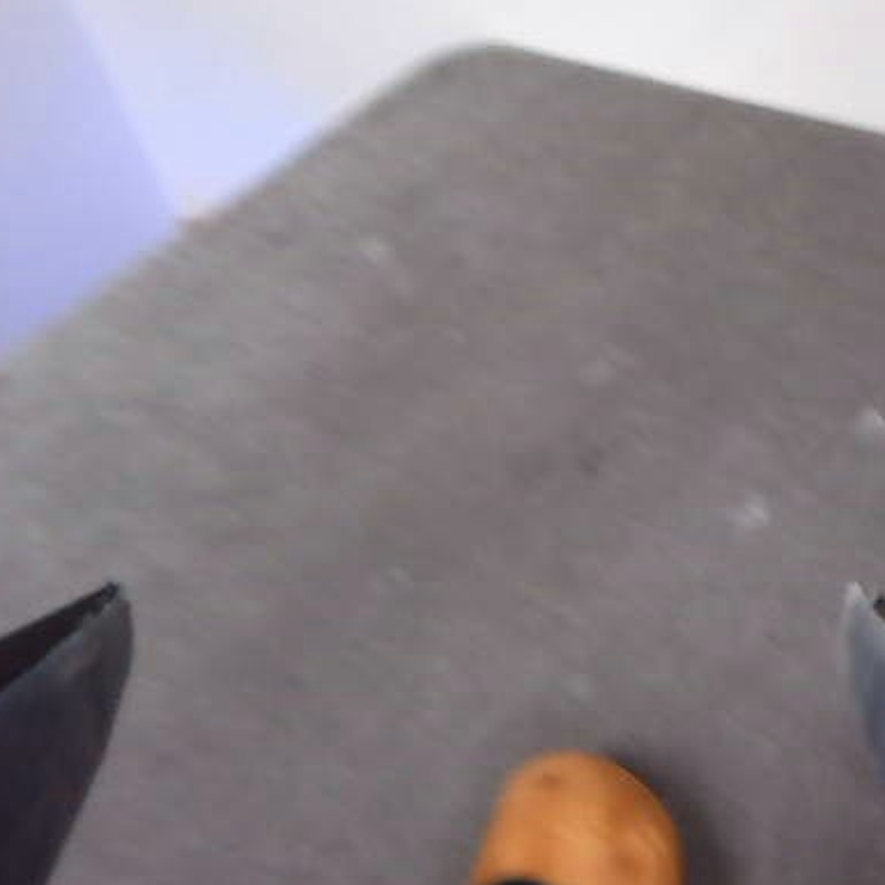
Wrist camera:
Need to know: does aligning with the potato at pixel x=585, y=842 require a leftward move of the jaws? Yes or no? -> no
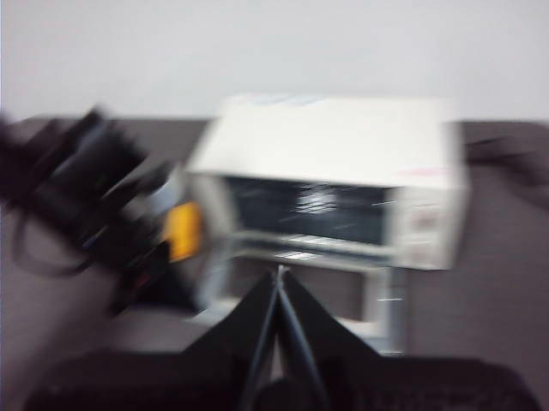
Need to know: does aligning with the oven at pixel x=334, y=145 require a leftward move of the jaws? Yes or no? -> no
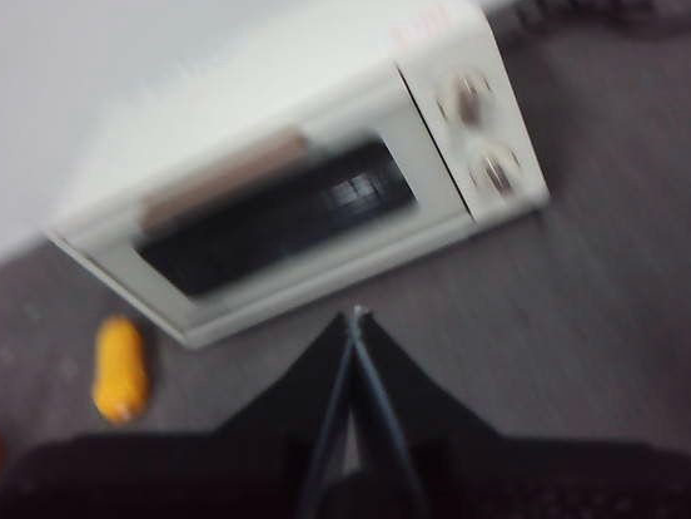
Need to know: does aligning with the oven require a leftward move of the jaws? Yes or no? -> yes
